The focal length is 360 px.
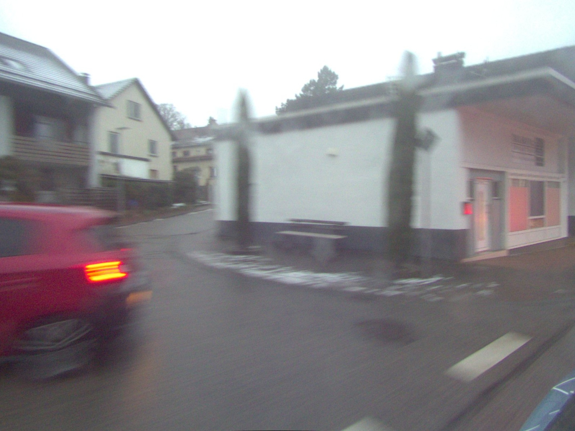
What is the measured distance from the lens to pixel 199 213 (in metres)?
23.4

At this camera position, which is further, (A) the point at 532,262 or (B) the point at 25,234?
(A) the point at 532,262

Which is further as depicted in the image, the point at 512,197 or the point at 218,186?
the point at 218,186

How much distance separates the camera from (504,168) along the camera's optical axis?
36.6ft

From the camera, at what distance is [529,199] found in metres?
12.1

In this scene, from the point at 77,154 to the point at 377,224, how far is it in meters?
18.3

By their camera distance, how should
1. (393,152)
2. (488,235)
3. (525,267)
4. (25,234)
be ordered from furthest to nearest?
(488,235)
(525,267)
(393,152)
(25,234)

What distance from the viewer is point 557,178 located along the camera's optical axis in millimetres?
13772

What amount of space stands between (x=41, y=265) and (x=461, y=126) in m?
9.55

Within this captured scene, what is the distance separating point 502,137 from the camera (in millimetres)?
11382

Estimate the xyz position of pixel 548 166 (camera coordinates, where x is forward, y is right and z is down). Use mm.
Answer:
(13760, 9877, -1785)

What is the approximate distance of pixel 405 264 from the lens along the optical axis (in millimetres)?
8160

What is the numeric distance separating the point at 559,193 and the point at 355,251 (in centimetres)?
923

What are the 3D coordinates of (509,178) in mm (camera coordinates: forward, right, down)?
(11216, 6842, -1099)

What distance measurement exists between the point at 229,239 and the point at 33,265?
30.3 ft

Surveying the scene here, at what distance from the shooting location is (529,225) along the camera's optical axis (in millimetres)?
12085

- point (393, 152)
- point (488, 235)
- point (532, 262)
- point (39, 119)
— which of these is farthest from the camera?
point (39, 119)

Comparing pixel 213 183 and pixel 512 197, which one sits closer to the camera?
pixel 512 197

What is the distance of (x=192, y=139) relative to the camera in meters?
48.5

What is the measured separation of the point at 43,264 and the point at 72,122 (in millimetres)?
21149

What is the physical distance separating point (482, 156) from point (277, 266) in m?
6.92

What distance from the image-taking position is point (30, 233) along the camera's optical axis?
3.28 metres

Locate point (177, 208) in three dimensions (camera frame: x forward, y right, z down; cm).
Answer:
(2556, -794, -52)
